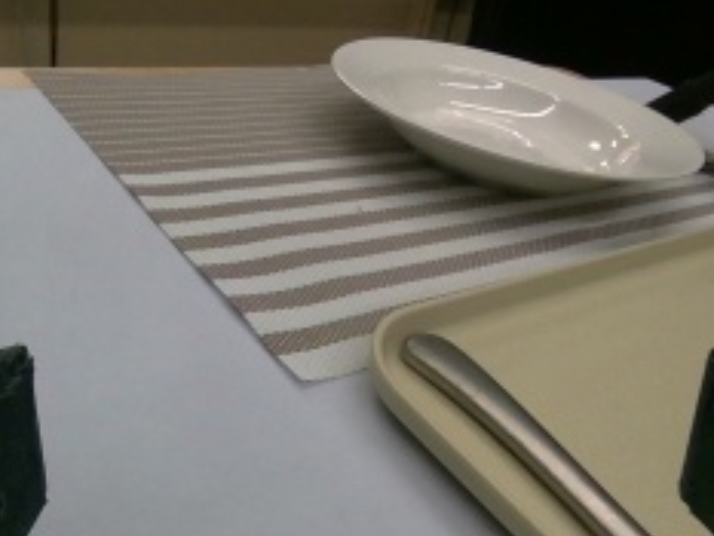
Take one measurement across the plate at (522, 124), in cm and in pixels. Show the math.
Real span ≈ 18.6 cm
Opposite edges: (342, 81), (696, 169)
Span in pixels = √((696 − 342)² + (169 − 81)²) = 365 px
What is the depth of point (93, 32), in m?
1.407
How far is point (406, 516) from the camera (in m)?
0.173
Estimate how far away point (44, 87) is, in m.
0.370
